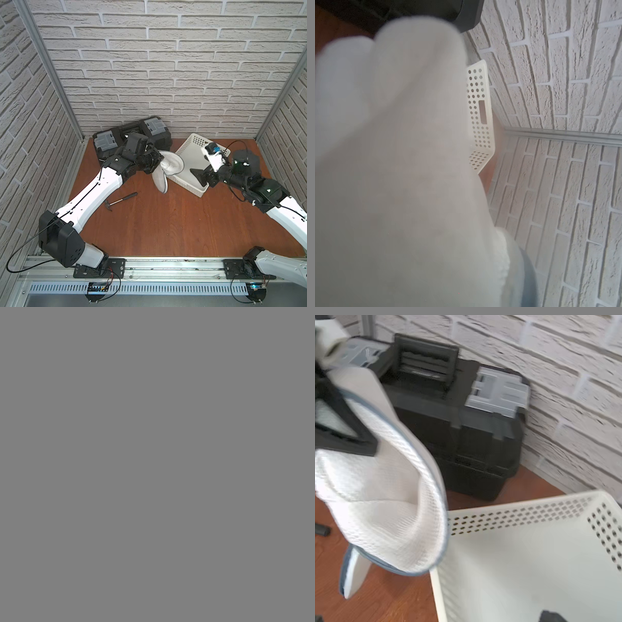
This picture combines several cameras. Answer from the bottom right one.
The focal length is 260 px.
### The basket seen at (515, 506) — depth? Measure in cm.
44.7 cm or so.

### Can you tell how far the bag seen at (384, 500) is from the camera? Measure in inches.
Roughly 8.4 in from the viewpoint.

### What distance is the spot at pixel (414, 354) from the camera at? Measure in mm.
The depth is 474 mm.

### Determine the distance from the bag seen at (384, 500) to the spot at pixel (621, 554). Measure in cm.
About 43.9 cm.

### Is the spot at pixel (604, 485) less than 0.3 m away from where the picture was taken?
No

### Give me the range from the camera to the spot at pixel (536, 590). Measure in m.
It's 0.431 m away.

